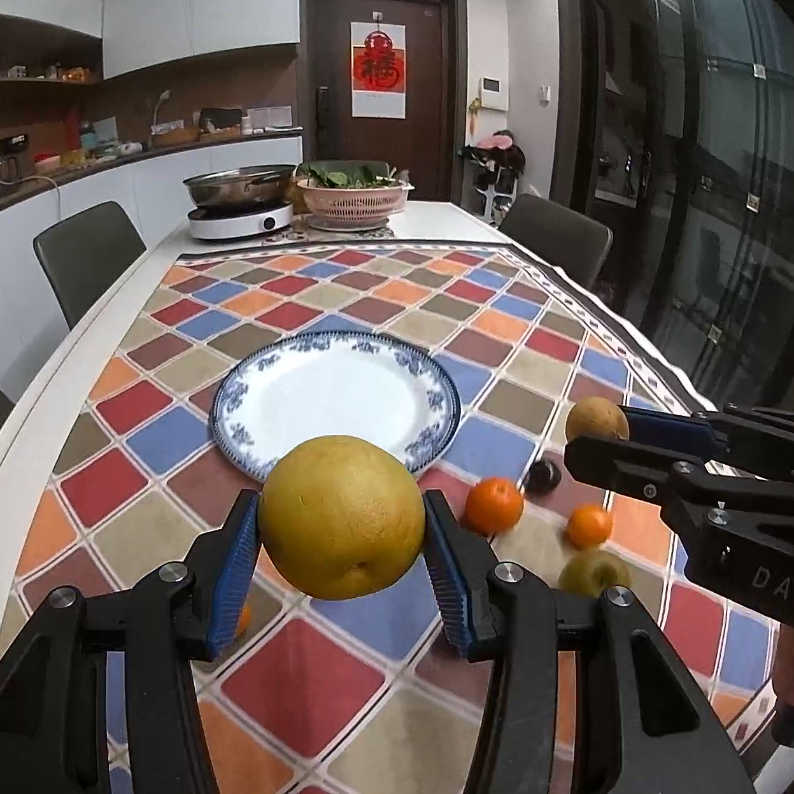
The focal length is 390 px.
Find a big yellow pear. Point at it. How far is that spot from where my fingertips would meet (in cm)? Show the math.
Where the fingertips would meet: at (339, 501), depth ≈ 13.1 cm
Big yellow pear: at (342, 517), depth ≈ 9.4 cm
Forward = object depth - fingertip depth = 9.4 - 13.1 = -3.7 cm
Right of the fingertips ≈ 0.1 cm
Down from the fingertips ≈ -0.6 cm
Distance = √(forward² + right² + down²) = √((-3.7)² + 0.1² + (-0.6)²) = 3.7 cm
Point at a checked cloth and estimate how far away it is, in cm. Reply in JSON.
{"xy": [344, 686], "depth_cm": 17.2}
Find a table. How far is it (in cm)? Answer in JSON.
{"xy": [25, 450], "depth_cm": 30.5}
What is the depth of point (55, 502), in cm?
26.0
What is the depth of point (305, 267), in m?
0.64
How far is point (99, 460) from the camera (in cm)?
30.0
